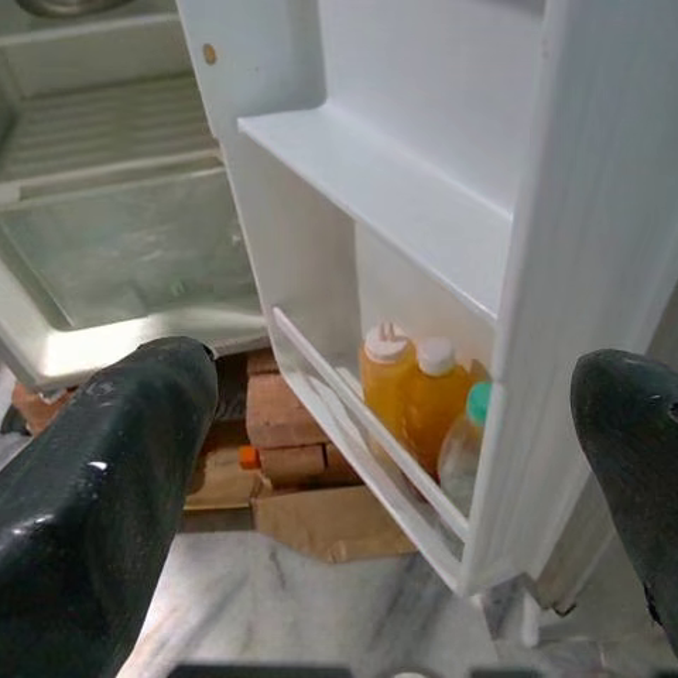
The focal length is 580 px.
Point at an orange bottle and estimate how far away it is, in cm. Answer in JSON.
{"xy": [386, 353], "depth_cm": 49.9}
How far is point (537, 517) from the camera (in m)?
0.419
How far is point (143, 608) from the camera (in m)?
0.075
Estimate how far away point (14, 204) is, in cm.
67.4
